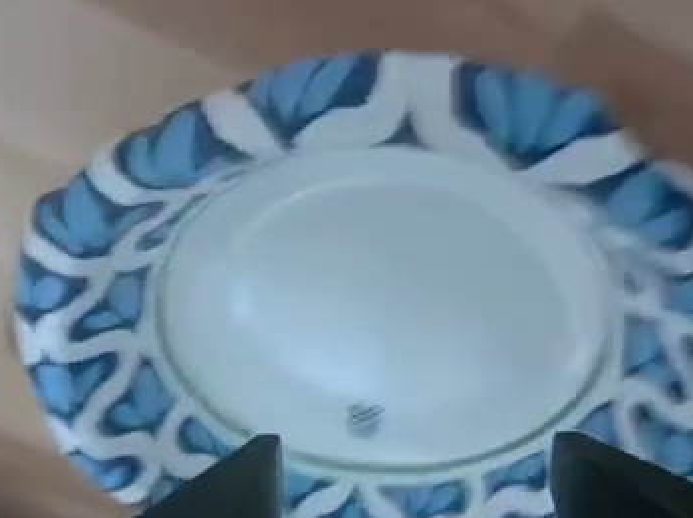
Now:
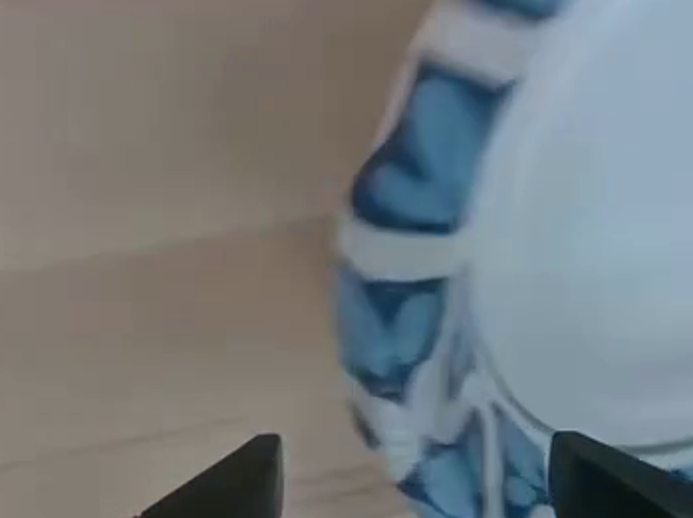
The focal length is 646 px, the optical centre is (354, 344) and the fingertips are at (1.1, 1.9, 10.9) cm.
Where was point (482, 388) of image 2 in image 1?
[136, 343]
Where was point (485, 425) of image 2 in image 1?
[121, 366]
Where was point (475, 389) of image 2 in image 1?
[123, 341]
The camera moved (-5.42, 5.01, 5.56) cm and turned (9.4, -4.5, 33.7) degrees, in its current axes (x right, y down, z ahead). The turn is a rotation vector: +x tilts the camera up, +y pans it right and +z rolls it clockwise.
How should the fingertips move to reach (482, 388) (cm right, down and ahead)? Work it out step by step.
Match in image 1: (136, 343)
Lens distortion: small
Without the rotation = (136, 343) rotated by (-9.4, 4.5, -33.7) degrees = (250, 551)
Shift in x = 250 − 482 = -232 px
Pixels from centre = 250 − 354 = -104 px
Depth = (focal length × move right − pixels from centre × move ahead) / shift = (646 × (-5.42) − (-104) × 5.56) / (-232) = (-3501.32 − (-578.24)) / (-232) = -2923.08 / (-232) = 12.6 cm
Right of the camera = (x − centre x) × depth / focal length = (482 − 354) × 12.6 / 646 = 2.5 cm
Down from the camera = (y − centre y) × depth / focal length = (388 − 344) × 12.6 / 646 = 0.9 cm
From the fingertips = (right, down, depth) − fingertips = (2.5, 0.9, 12.6) − (1.1, 1.9, 10.9) = (1.4, -1.0, 1.7) cm
Is that point where the fingertips would close? no
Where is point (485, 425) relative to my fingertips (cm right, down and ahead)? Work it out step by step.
Match in image 1: (121, 366)
Lens distortion: small
Without the rotation = (121, 366) rotated by (-9.4, 4.5, -33.7) degrees = (249, 580)
Shift in x = 249 − 485 = -236 px
Pixels from centre = 249 − 354 = -105 px
Depth = (focal length × move right − pixels from centre × move ahead) / shift = (646 × (-5.42) − (-105) × 5.56) / (-236) = (-3501.32 − (-583.8)) / (-236) = -2917.52 / (-236) = 12.4 cm
Right of the camera = (x − centre x) × depth / focal length = (485 − 354) × 12.4 / 646 = 2.5 cm
Down from the camera = (y − centre y) × depth / focal length = (425 − 344) × 12.4 / 646 = 1.6 cm
From the fingertips = (right, down, depth) − fingertips = (2.5, 1.6, 12.4) − (1.1, 1.9, 10.9) = (1.4, -0.3, 1.5) cm
Is that point where the fingertips would close? maybe
